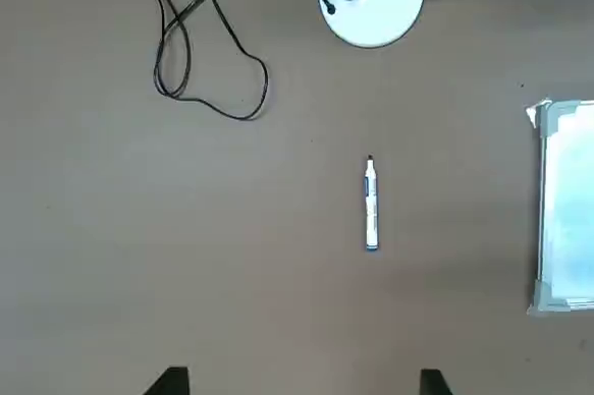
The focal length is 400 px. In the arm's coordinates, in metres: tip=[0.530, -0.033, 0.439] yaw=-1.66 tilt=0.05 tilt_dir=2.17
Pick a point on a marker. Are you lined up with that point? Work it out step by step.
Marker: at (370, 174)
Where the gripper would land: (338, 235)
Gap right in the picture ≈ 0.045 m
Gap up in the picture ≈ 0.087 m
Picture right, in the arm's axes = (cos(yaw), sin(yaw)) = (cos(-1.66), sin(-1.66)) = (-0.089, -0.996)
Picture up, in the arm's axes = (-sin(yaw), cos(yaw)) = (0.996, -0.089)
Move = gap right × picture right + gap up × picture up = 0.045 × (-0.089, -0.996) + 0.087 × (0.996, -0.089) = (0.083, -0.053) m
Goal = tip + move = (0.530, -0.033) + (0.083, -0.053) = (0.613, -0.086) m
Length of the move = √(0.083² + (-0.053)²) = 0.098 m
Lined up (within 0.02 m)? 0.098 ≥ 0.02, so no
